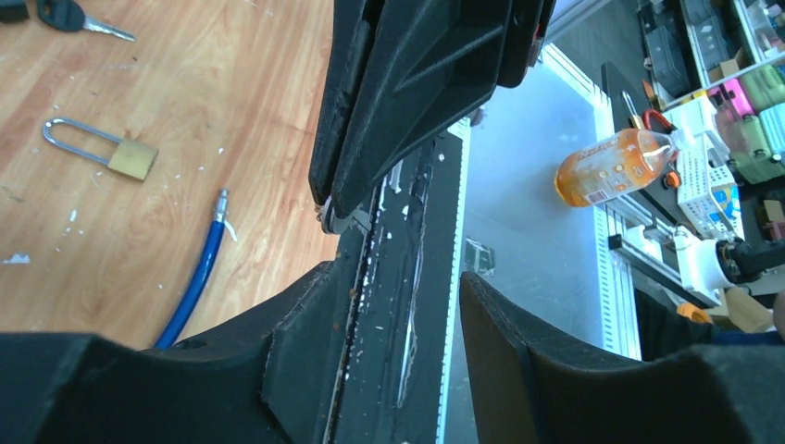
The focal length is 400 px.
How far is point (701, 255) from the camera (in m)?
0.879
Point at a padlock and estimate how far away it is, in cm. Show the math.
Pixel: (134, 156)
Endpoints: (92, 160), (103, 131)
Size in the image = sqrt((103 - 92)^2 + (160 - 131)^2) = 31 px
True size: about 2.5 cm
Distance from the camera = focal length * true size / size in the image = 400 * 2.5 / 31 = 32.3 cm
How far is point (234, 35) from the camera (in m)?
0.415
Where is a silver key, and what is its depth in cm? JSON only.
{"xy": [93, 25], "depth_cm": 33.4}
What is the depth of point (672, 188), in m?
1.132
